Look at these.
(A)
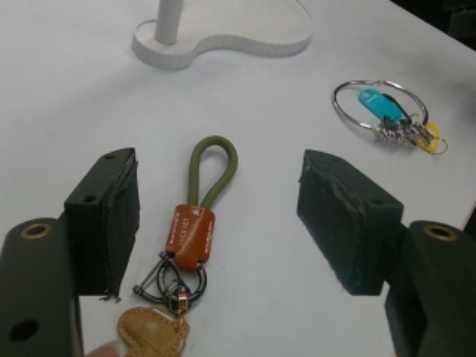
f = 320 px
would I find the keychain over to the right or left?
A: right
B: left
A
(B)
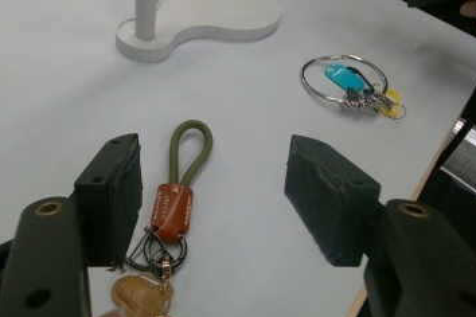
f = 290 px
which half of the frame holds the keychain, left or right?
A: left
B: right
A
